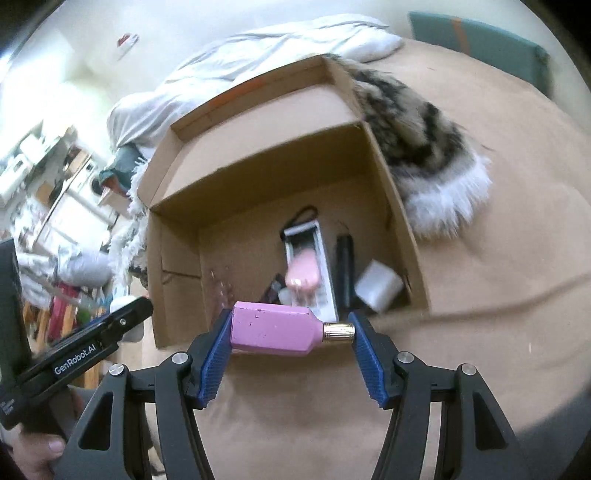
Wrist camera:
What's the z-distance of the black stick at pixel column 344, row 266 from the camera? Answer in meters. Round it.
approx. 0.24 meters
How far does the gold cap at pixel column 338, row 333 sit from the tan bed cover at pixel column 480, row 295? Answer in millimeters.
approx. 208 millimeters
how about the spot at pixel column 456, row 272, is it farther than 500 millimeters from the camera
no
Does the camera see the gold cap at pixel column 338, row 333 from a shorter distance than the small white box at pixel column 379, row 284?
yes
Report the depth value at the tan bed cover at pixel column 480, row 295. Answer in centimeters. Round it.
approx. 19 centimeters
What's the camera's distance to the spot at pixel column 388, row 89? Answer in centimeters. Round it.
approx. 23 centimeters
